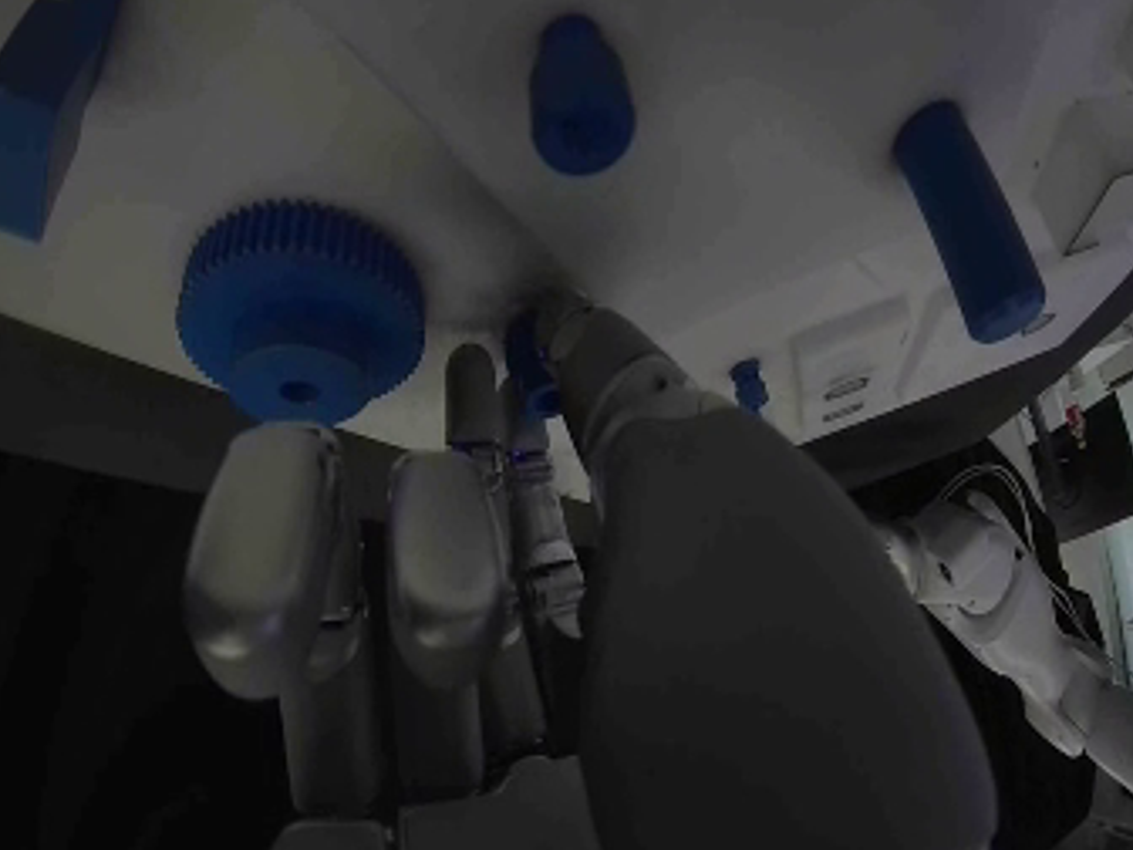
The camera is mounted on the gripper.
Query: With the camera as the reference point, is the blue peg closer or farther than the blue gear?
A: farther
B: closer
Result: B
Query: Which way across the photo must the blue gear be dragged so that it reaches the blue peg? Select right or left.
A: right
B: left
Result: A
